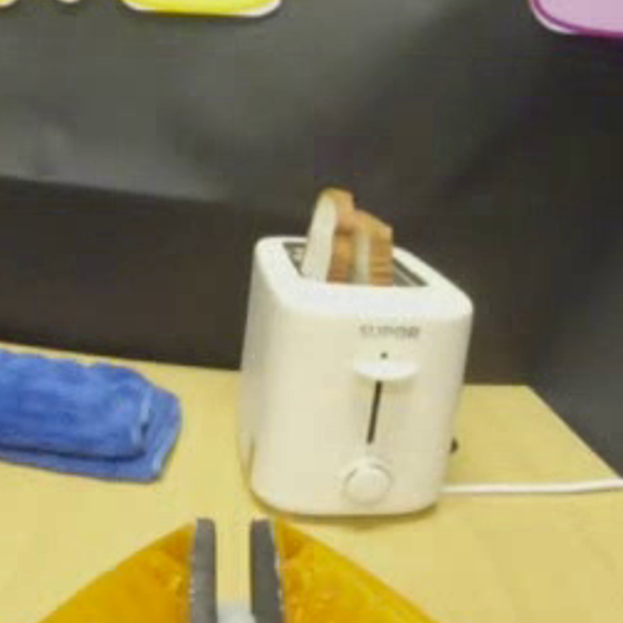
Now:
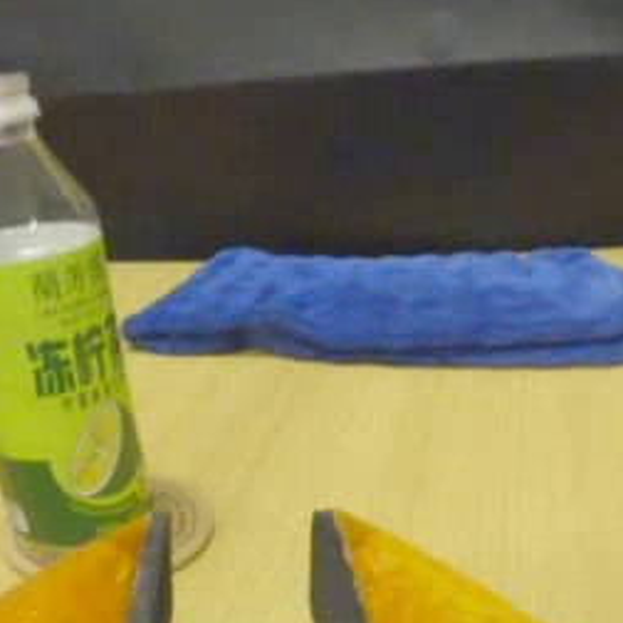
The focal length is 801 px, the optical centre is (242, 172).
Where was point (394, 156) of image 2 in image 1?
out of view
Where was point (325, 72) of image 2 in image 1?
out of view
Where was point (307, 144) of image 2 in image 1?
out of view
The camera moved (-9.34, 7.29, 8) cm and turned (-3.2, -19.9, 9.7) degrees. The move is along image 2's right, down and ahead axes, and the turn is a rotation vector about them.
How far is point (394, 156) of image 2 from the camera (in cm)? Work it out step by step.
Match in image 1: out of view, so can't triangulate
Estimated depth ≈ 67.4 cm
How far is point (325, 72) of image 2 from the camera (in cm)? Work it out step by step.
Match in image 1: out of view, so can't triangulate
Estimated depth ≈ 68.1 cm
